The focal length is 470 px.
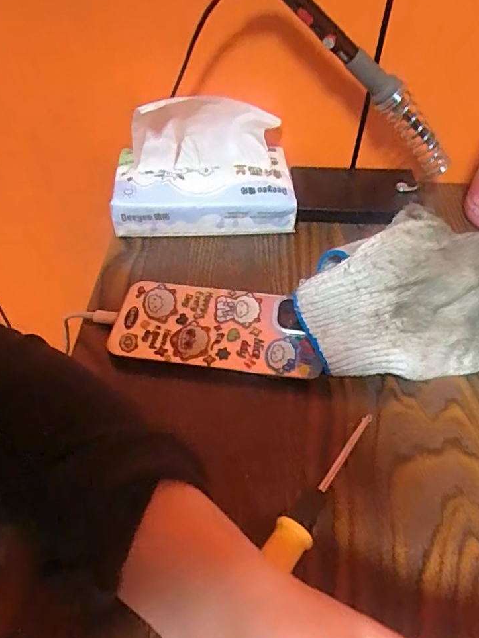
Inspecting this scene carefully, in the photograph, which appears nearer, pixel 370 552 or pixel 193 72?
pixel 370 552

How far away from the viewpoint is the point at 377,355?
0.950ft

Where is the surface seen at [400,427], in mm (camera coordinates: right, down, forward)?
(98, 67, 286)

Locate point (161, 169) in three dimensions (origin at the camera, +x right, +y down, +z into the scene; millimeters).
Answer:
(-62, -120, 374)

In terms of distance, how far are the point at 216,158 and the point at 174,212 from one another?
54mm

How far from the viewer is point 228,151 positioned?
0.375 metres

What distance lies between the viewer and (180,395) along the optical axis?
0.309 metres

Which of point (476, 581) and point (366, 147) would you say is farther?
point (366, 147)

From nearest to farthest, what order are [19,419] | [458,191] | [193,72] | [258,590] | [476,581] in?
1. [258,590]
2. [476,581]
3. [19,419]
4. [193,72]
5. [458,191]

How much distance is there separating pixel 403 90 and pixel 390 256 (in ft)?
0.479

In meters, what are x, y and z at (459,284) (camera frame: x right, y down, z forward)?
(0.136, -0.021, 0.289)

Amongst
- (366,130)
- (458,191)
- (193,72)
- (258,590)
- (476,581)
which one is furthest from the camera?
(458,191)

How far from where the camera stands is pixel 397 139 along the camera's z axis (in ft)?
1.285

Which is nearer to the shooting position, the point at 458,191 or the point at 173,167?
the point at 173,167

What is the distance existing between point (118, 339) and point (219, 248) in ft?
0.402

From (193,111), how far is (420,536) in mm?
332

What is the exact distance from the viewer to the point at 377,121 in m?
0.377

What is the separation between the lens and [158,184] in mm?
373

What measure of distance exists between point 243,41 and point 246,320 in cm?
20.1

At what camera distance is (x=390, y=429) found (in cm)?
28.4

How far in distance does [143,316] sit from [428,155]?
26.4 centimetres

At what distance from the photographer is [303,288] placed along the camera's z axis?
30.0 centimetres

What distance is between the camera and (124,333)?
317 millimetres
